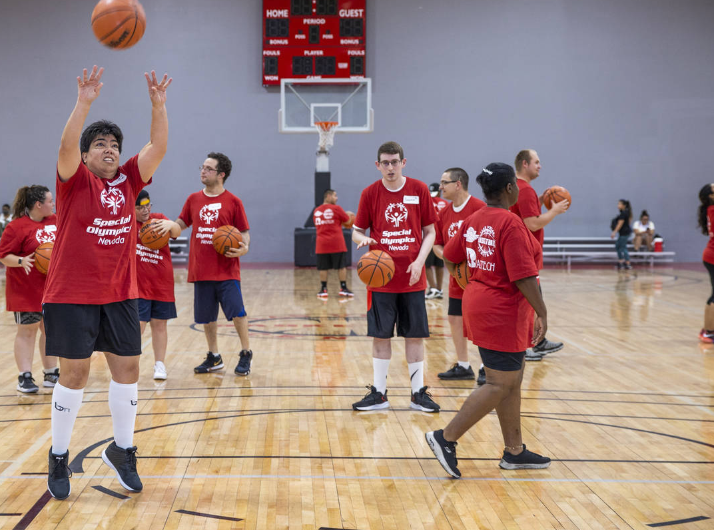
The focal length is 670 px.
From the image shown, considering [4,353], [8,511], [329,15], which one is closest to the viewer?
[8,511]

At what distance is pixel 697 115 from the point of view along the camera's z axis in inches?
717

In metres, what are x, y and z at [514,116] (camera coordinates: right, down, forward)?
(4.26, -4.03, 18.09)

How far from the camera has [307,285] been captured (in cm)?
1321

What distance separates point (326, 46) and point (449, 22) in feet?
11.3

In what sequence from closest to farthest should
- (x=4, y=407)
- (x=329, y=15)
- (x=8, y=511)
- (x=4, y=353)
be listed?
(x=8, y=511)
(x=4, y=407)
(x=4, y=353)
(x=329, y=15)

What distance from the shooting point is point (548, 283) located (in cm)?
1385

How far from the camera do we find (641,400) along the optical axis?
5257 millimetres

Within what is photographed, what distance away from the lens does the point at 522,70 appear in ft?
59.0

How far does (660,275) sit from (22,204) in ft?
45.6

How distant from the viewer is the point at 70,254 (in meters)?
3.17

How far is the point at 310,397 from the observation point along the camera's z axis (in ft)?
17.3

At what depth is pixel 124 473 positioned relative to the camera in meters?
3.38

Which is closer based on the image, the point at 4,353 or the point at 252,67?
the point at 4,353

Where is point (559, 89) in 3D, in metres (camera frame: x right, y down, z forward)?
(5.47, -4.74, 18.04)

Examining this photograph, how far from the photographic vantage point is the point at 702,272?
15905 millimetres

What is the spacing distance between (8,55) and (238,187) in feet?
22.8

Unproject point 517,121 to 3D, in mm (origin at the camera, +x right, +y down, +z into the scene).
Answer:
(4353, -3885, 18092)

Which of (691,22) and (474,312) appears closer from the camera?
(474,312)

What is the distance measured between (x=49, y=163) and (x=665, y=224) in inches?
660

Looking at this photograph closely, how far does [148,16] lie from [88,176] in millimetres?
16378

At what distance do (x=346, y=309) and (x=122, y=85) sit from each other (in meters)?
11.0

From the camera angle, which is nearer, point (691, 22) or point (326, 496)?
point (326, 496)
